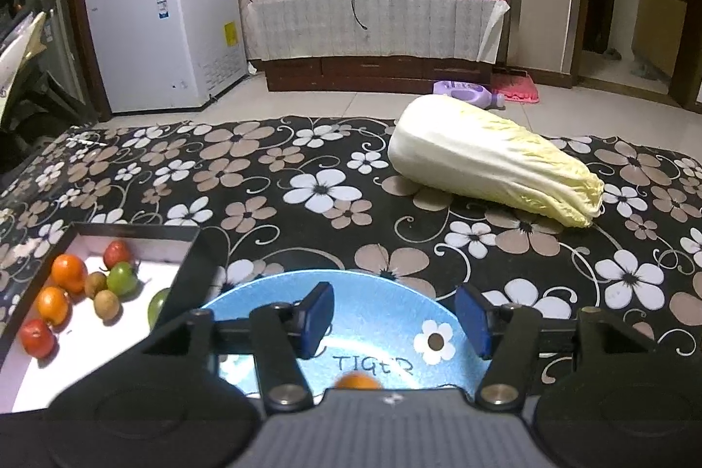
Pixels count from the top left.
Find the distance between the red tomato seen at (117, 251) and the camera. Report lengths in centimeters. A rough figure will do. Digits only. 24
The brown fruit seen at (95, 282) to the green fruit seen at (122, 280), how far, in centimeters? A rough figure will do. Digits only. 3
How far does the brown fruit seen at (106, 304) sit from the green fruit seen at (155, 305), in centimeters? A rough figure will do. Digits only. 6
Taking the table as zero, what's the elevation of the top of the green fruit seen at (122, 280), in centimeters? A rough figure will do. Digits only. 3
